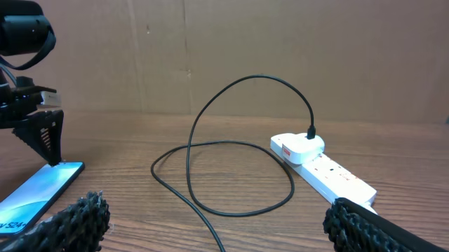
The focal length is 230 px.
What's the distance between the gripper's fingertips and the phone? (in cm) Answer: The separation between the fingertips and the phone measures 38.5 cm.
Which direction and how far sideways to align the fingertips with the white power strip @ column 299, row 150? (in cm) Answer: I need to move sideways to line up with the white power strip @ column 299, row 150, and the move is 12.7 cm right.
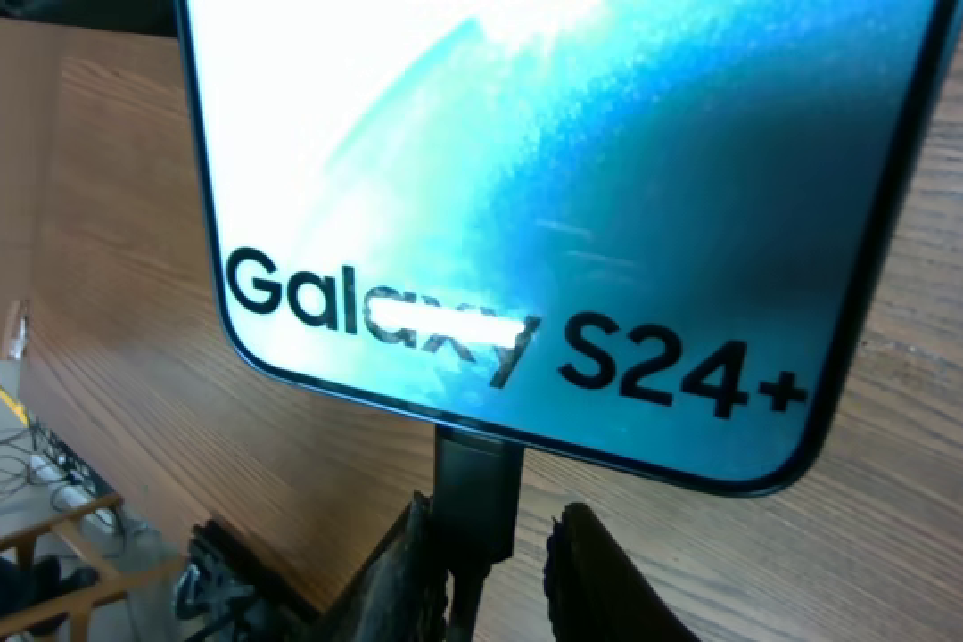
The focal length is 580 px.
What's the distance between the gripper's fingertips and the phone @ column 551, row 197? (in cm) Answer: The separation between the fingertips and the phone measures 5.8 cm.
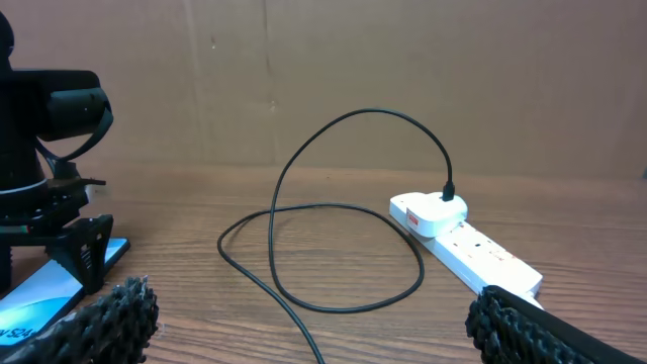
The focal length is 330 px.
What's the distance between the gripper's fingertips and the white power strip? (in cm) Answer: The separation between the fingertips and the white power strip measures 30.3 cm.
